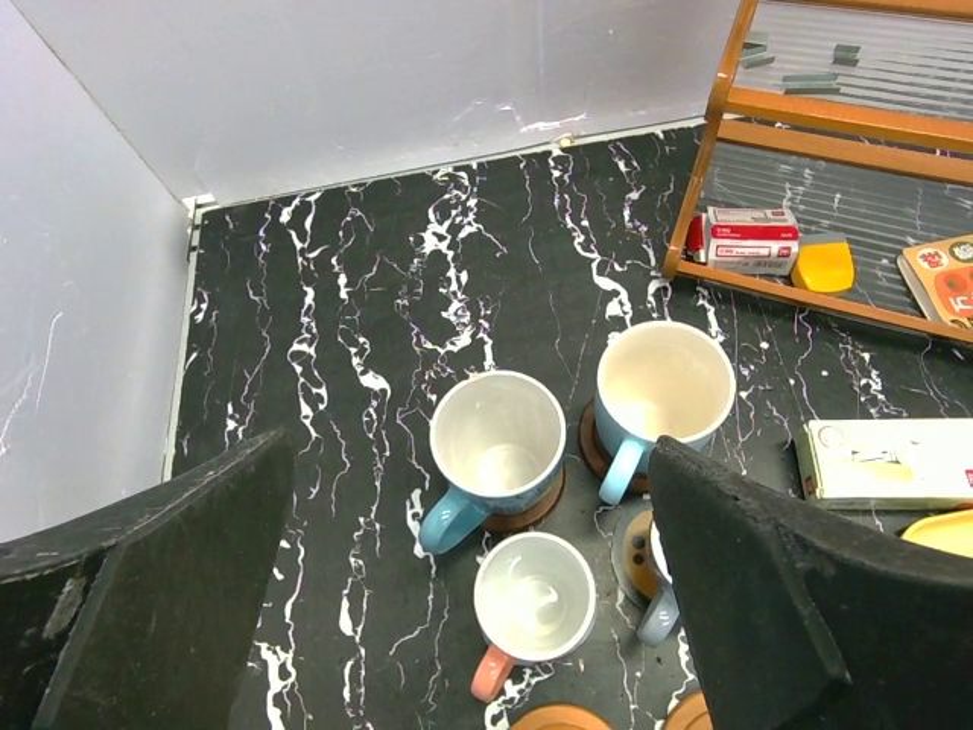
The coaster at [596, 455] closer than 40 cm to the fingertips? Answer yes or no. yes
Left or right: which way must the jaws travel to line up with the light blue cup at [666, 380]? right
